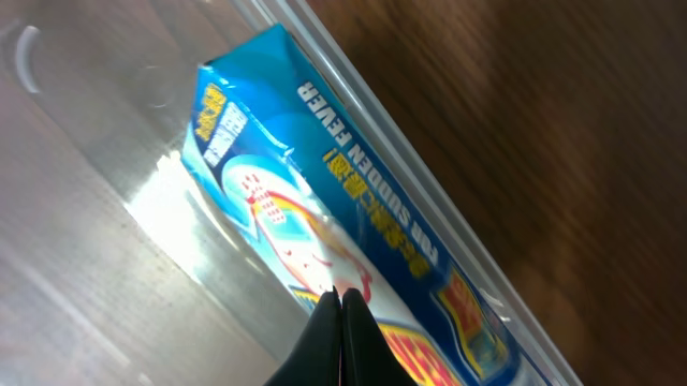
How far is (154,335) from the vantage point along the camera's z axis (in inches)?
7.89

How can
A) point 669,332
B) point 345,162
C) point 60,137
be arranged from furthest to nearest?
point 669,332, point 60,137, point 345,162

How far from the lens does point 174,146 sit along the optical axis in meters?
0.183

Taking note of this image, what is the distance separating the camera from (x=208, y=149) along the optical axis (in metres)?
0.121

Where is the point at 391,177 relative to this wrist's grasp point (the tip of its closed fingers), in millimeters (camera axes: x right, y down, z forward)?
(15, -39, 5)

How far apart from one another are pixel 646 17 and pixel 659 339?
0.199 metres

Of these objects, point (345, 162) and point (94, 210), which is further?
point (94, 210)

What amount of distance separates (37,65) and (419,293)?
210 mm

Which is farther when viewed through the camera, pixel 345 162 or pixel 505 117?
pixel 505 117

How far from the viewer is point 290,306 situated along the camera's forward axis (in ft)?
0.666

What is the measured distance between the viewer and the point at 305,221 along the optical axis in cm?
10.3

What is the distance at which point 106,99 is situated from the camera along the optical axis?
0.177 meters

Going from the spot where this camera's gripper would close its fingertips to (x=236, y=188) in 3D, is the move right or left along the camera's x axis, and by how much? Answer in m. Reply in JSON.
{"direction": "left", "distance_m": 0.038}

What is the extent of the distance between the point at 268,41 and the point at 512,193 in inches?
6.59

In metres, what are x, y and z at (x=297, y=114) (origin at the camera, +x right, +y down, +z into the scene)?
(-0.011, -0.019, 0.087)

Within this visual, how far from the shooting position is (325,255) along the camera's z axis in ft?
0.357

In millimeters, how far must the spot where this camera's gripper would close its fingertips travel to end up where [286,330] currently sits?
125

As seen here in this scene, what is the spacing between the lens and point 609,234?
21.0 centimetres

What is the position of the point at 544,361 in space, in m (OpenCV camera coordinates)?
(0.131, 0.110, 0.222)

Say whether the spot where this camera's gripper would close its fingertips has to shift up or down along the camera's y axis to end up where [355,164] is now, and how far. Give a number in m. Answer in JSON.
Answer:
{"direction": "up", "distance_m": 0.042}

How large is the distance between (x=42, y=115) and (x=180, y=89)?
7.1 cm

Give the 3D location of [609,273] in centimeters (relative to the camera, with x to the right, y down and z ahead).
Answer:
(16.7, 5.1, 21.5)

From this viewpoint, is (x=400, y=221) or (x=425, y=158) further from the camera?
(x=425, y=158)

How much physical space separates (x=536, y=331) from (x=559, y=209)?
0.079m

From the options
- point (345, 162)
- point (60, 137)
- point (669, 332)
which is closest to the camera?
point (345, 162)

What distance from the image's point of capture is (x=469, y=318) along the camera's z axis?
0.339ft

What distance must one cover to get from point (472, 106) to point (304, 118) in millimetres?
135
